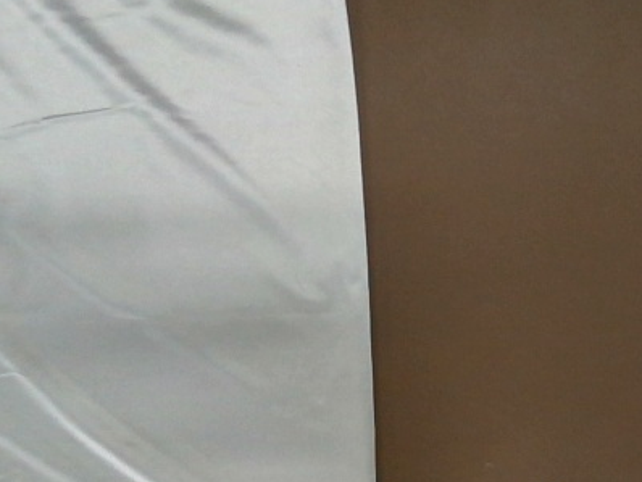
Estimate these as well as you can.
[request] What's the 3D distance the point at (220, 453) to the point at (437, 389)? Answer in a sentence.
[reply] The point at (437, 389) lies at a distance from the point at (220, 453) of about 20.4 centimeters.
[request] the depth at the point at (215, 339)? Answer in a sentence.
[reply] The point at (215, 339) lies at roughly 54.5 centimeters from the camera.
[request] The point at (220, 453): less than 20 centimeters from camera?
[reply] No
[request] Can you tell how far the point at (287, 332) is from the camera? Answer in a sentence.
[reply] In camera coordinates, the point at (287, 332) has a depth of 53.3 centimeters.
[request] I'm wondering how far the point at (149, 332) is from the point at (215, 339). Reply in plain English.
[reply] Straight-line distance, the point at (215, 339) to the point at (149, 332): 5.7 centimeters.
